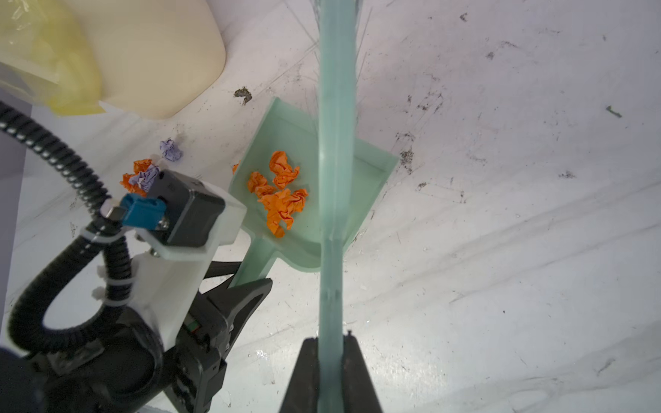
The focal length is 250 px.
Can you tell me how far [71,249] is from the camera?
0.354ft

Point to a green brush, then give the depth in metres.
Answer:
(332, 221), 0.087 metres

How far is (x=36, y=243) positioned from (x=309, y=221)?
1.930 ft

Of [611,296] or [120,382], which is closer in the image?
[120,382]

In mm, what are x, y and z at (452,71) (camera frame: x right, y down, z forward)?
(143, -149, 298)

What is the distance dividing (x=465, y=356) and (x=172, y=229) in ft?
0.963

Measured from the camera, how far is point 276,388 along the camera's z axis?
31.6cm

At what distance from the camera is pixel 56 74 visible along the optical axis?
0.857 ft

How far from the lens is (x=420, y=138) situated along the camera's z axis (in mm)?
300

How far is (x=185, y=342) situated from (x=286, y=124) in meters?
0.200

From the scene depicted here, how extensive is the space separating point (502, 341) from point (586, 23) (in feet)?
1.053

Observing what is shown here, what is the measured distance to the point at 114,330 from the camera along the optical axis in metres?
0.140

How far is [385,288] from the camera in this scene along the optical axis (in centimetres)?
29.4

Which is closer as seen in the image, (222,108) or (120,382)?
(120,382)

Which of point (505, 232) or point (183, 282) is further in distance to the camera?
point (505, 232)

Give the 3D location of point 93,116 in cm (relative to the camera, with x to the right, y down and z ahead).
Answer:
(-44.4, -15.8, 46.5)

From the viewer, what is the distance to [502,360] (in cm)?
25.6

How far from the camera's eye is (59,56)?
0.247 m
